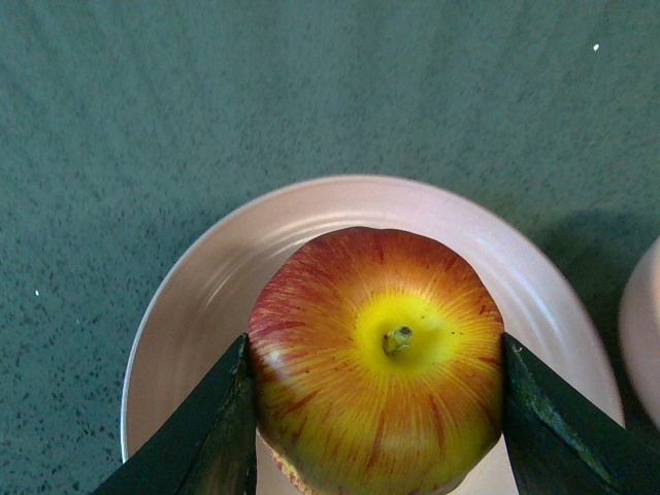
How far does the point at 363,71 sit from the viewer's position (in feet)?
1.030

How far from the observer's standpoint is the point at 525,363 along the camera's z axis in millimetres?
84

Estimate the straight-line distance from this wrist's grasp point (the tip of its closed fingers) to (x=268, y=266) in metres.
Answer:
0.118

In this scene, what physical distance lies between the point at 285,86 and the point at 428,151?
0.383 ft

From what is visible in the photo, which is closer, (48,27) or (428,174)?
(428,174)

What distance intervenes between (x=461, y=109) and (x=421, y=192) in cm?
11.7

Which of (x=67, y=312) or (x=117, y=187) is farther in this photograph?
(x=117, y=187)

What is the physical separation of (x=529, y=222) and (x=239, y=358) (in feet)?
0.708

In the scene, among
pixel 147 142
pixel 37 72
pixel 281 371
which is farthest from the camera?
pixel 37 72

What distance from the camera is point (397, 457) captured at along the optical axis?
78 mm

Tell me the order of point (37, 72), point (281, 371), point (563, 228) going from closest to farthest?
point (281, 371)
point (563, 228)
point (37, 72)

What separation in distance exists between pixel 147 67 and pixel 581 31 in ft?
1.182

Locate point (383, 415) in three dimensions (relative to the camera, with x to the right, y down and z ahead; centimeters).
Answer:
(1.0, 3.1, 8.0)

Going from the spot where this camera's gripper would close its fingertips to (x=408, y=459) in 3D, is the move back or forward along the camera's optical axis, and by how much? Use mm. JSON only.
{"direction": "back", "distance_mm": 24}

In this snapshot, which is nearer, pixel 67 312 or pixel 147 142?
pixel 67 312

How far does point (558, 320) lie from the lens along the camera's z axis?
187 millimetres

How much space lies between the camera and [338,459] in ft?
0.260

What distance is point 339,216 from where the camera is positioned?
0.729ft

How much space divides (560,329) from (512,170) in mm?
120

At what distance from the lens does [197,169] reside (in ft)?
0.844

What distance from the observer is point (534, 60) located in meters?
0.328

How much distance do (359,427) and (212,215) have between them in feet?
0.605

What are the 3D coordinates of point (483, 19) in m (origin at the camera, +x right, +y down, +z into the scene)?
(0.134, -0.205, 0.356)

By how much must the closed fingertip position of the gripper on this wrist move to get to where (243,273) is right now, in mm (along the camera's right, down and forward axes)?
(-52, -11, 104)

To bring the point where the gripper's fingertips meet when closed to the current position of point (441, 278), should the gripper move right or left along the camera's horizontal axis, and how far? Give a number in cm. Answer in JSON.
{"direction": "right", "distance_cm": 1.7}

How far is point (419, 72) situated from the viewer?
315 mm

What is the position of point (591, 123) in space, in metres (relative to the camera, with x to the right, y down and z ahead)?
(0.188, -0.094, 0.293)
